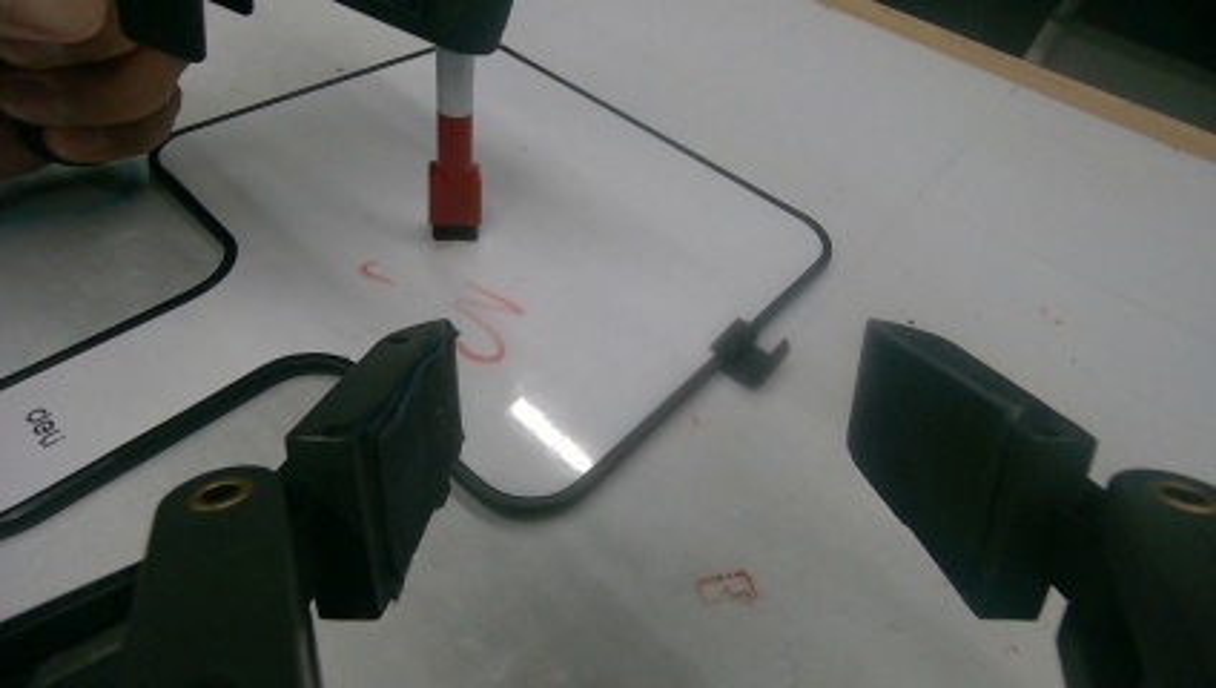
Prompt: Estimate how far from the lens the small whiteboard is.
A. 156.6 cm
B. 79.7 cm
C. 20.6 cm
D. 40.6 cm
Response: C. 20.6 cm

